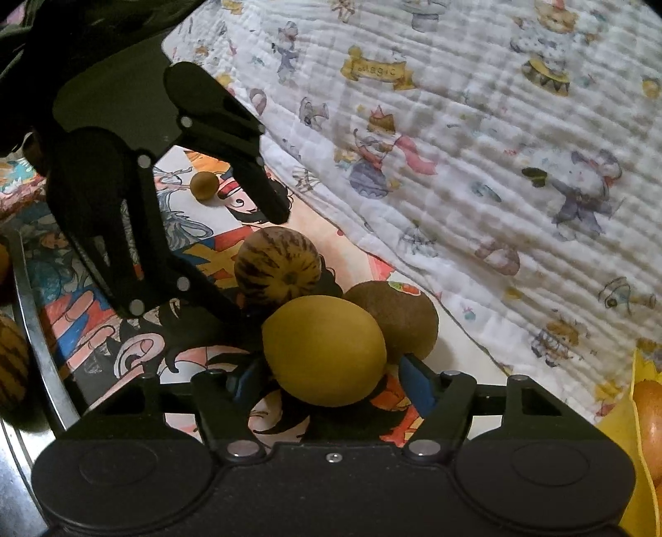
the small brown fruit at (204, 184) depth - 25.3 cm
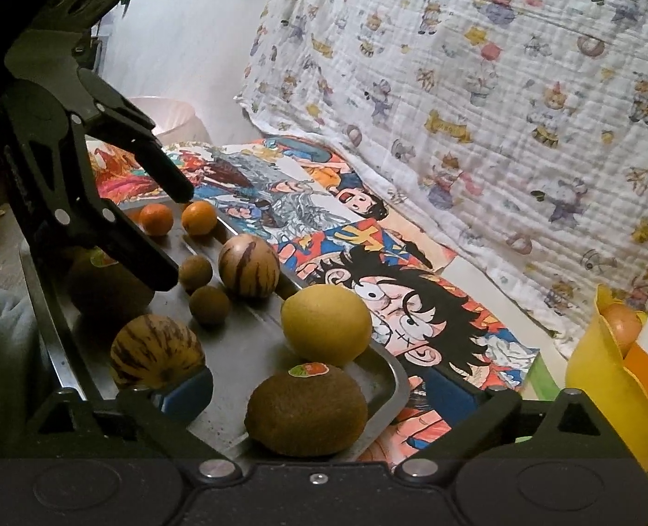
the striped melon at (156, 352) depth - 15.0 cm
